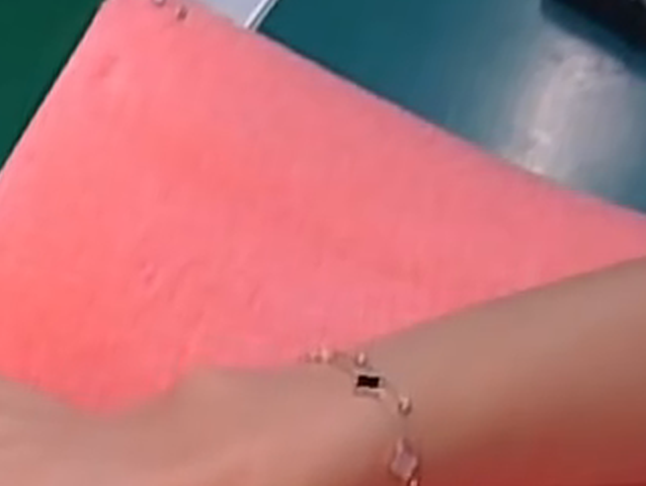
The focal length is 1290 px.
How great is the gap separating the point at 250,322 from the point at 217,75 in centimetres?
8.4

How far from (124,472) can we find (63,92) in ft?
0.489

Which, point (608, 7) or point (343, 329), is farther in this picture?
point (608, 7)

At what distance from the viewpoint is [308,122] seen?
0.423 meters

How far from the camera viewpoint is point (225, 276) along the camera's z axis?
0.392 m

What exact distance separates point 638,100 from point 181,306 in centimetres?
23.1

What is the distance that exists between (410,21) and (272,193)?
0.544 feet

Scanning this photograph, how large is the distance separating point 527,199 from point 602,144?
0.319ft

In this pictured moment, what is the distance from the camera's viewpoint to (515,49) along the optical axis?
546 mm

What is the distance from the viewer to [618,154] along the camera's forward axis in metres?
0.511

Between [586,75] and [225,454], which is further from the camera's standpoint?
[586,75]

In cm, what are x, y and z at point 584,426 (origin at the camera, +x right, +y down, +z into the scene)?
(6.6, 4.6, 33.0)

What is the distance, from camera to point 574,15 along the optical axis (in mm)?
542

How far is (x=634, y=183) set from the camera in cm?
50.2

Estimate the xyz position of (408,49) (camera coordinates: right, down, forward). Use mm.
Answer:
(36, -81, 542)

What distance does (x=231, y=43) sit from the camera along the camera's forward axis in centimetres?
42.5

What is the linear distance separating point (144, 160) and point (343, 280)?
0.238 ft

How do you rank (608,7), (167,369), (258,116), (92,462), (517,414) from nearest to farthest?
(92,462)
(517,414)
(167,369)
(258,116)
(608,7)

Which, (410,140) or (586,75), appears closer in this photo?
(410,140)

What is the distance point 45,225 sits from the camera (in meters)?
0.372

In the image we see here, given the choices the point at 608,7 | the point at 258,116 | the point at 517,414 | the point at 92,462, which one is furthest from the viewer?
the point at 608,7

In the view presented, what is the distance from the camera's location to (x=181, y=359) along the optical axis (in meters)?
0.383

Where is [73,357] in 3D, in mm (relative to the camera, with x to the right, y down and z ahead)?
(-72, 33, 368)
